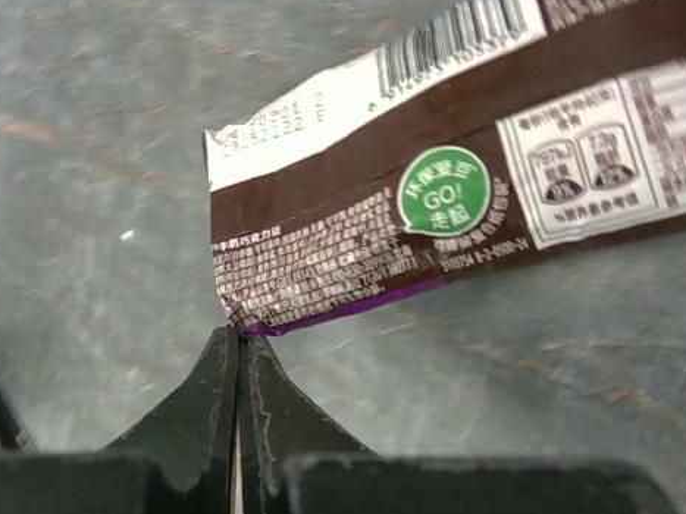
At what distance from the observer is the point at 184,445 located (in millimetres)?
76

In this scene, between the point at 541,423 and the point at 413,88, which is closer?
the point at 413,88

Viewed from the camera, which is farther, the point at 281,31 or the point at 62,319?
the point at 62,319

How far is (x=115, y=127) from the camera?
25.1cm

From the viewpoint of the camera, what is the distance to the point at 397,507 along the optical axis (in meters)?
0.032

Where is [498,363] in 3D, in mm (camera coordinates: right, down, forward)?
(35, 25, 155)

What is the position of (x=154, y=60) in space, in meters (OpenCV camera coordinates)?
(-0.071, -0.074, 0.231)

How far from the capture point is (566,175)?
4.49 inches

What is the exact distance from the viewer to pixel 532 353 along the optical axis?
150 mm

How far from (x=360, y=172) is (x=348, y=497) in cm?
10.1

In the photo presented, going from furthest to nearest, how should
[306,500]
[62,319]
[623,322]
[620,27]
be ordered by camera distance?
[62,319], [623,322], [620,27], [306,500]

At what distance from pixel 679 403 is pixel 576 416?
2.0cm

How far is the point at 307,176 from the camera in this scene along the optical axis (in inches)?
5.35

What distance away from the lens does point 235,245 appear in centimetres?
14.3

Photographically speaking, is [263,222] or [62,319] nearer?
[263,222]

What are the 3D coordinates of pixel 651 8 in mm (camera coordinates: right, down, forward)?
(50, -41, 113)

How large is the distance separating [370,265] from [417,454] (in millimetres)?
67

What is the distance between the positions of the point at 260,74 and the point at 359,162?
0.082 metres

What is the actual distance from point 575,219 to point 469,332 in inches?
2.00

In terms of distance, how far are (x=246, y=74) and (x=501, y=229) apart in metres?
0.114

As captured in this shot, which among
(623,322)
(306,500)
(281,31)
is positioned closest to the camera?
(306,500)

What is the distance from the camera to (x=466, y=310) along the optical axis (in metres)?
0.159

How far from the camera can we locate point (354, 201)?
0.421 ft
